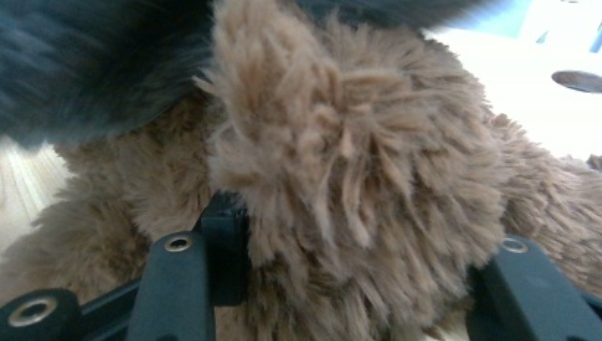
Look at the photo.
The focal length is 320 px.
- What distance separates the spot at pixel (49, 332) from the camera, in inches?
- I'd say 2.0 inches.
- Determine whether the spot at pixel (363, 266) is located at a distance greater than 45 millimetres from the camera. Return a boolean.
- True
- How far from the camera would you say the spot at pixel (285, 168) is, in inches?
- Close to 2.5 inches.
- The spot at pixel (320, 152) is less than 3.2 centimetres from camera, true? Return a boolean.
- False
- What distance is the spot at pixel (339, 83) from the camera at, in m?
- Roughly 0.067 metres.
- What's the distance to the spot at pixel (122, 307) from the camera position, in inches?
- Looks like 2.5 inches.
